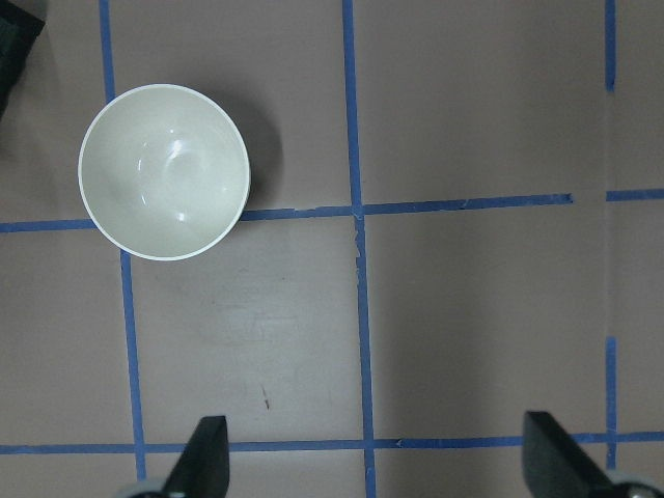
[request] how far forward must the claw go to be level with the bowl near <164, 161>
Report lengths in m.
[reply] 0.326
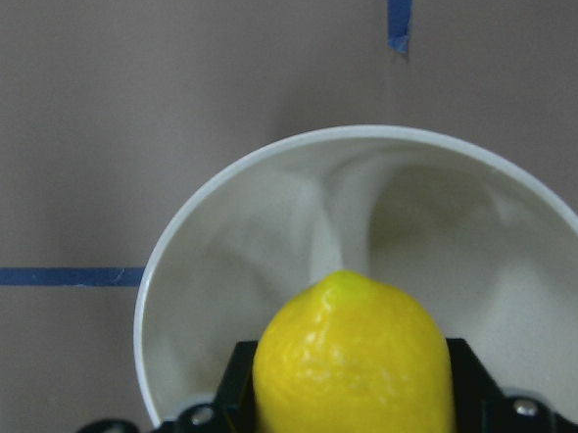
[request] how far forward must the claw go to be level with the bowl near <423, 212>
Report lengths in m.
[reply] 0.042
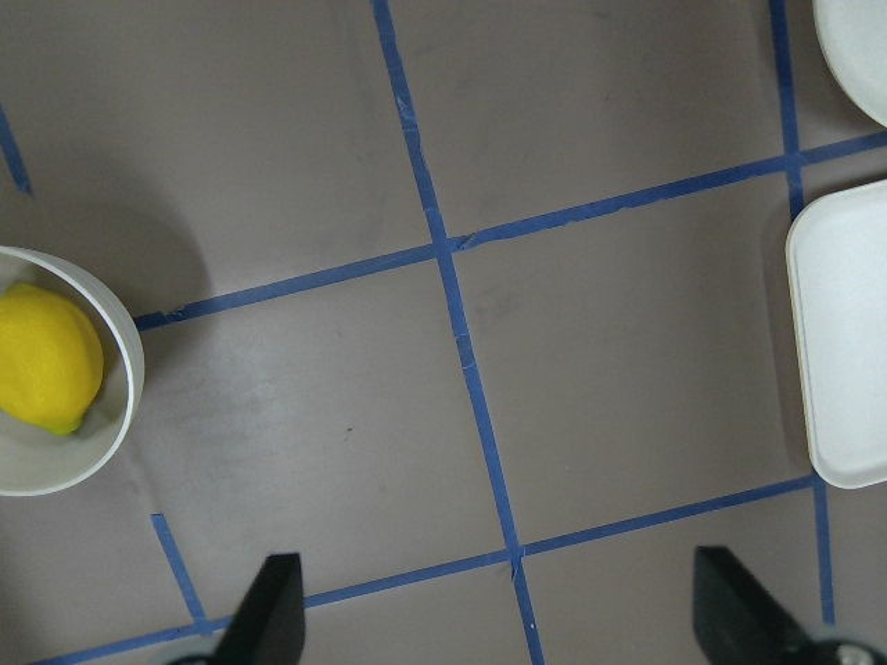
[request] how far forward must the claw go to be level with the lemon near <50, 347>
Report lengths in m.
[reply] 0.218
